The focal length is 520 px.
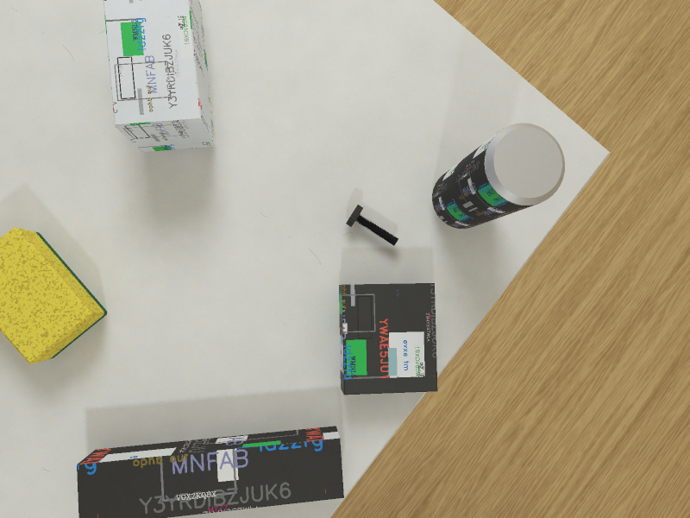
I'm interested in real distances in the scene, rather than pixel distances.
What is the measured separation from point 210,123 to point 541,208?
29.6 cm

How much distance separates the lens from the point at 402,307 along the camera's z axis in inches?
16.47

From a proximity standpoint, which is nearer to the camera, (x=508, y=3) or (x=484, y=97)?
(x=484, y=97)

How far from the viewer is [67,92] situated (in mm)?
432

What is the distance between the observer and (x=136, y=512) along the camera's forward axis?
1.252 ft

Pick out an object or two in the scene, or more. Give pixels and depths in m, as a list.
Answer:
- can (500, 177): 0.325 m
- sponge (41, 298): 0.386 m
- box (211, 475): 0.388 m

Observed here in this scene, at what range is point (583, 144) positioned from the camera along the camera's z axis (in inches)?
18.70

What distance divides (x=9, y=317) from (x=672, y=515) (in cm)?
161.0

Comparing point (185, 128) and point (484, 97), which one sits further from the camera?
point (484, 97)

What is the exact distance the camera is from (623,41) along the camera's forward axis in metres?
1.437

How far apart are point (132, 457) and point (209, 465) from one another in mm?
57

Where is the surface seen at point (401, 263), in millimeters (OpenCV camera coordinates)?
(49, 4, 451)

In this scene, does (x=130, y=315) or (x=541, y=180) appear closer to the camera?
(x=541, y=180)

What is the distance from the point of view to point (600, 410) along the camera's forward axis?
1366 mm

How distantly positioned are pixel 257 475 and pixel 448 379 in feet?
3.299

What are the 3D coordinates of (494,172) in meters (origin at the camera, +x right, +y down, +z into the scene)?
(0.093, -0.054, 0.325)

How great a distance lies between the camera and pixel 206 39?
0.446 m

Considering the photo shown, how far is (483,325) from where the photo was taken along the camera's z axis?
1.349 m
